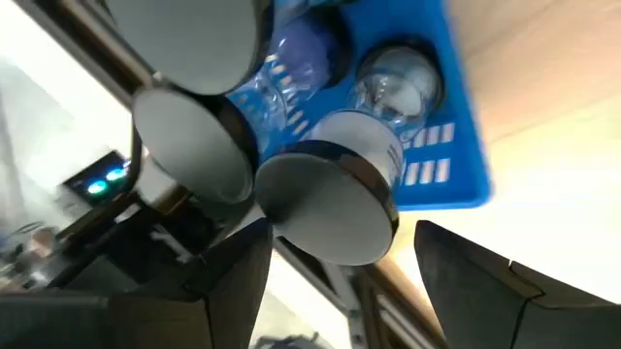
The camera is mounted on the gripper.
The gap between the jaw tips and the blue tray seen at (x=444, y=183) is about 5 cm.
